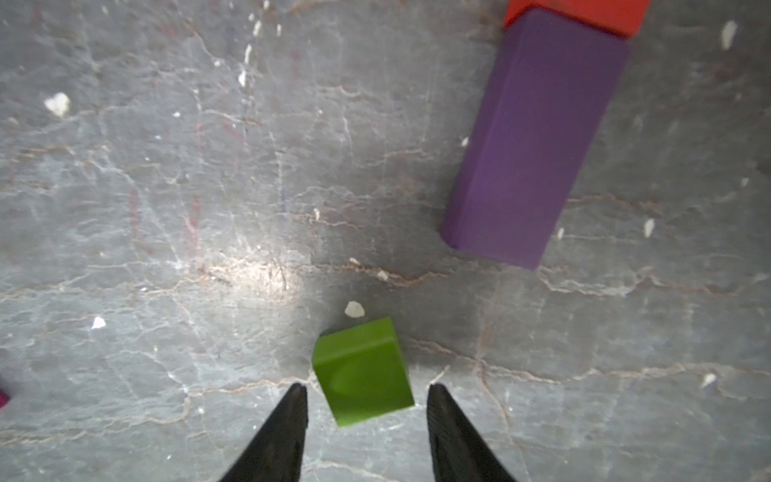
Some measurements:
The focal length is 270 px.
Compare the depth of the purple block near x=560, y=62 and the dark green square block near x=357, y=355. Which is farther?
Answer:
The dark green square block
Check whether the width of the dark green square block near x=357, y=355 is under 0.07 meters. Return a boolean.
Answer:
True
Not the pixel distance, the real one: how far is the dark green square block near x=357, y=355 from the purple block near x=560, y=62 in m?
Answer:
Roughly 0.099 meters
